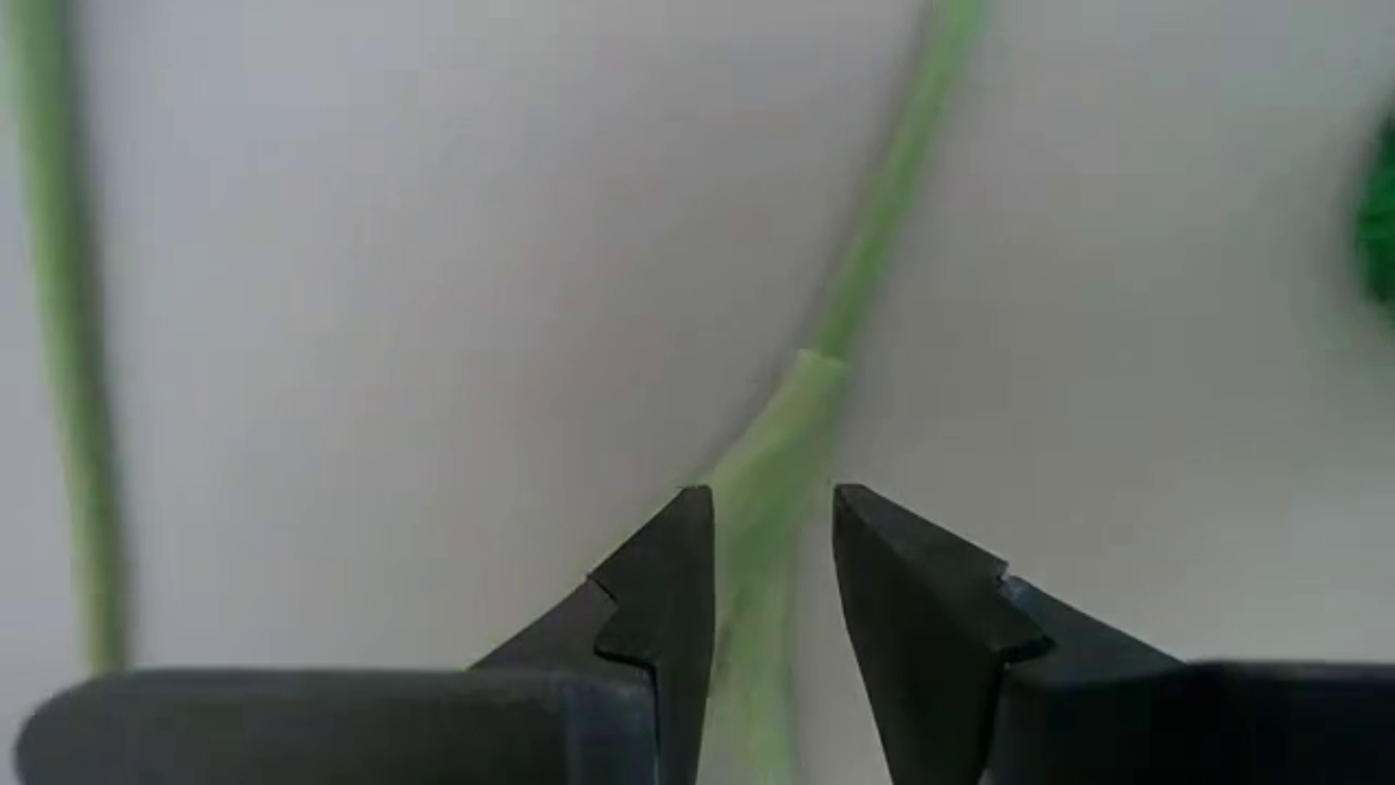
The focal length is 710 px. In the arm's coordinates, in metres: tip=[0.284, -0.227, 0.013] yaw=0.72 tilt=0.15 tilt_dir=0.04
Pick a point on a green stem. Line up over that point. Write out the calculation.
Green stem: at (66, 275)
Where the gripper would land: (751, 470)
Offset right in the image ≈ -0.100 m
Offset up in the image ≈ 0.037 m
Image right, in the arm's axes = (cos(yaw), sin(yaw)) = (cos(0.72), sin(0.72)) = (0.752, 0.659)
Image up, in the arm's axes = (-sin(yaw), cos(yaw)) = (-0.659, 0.752)
Move = offset right · image right + offset up · image up = -0.100 · (0.752, 0.659) + 0.037 · (-0.659, 0.752) = (-0.100, -0.038) m
Target = tip + move = (0.284, -0.227) + (-0.100, -0.038) = (0.184, -0.265) m
Length of the move = √((-0.100)² + (-0.038)²) = 0.107 m
Already lined up (within 0.02 m)? 0.107 ≥ 0.02, so no
